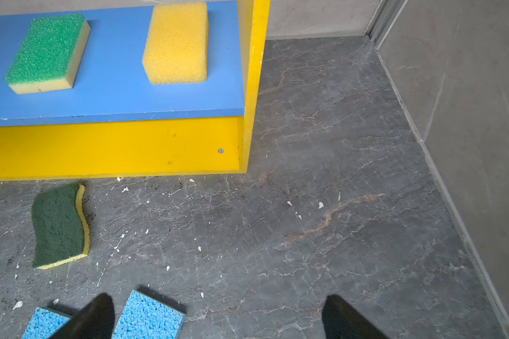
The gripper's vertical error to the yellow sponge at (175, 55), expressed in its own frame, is nine centimetres up.
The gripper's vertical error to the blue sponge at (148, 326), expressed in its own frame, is nineteen centimetres down.
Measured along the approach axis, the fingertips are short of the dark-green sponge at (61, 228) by nineteen centimetres.
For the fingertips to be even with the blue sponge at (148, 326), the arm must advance ten centimetres.
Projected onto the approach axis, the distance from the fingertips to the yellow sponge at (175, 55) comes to twenty-one centimetres.
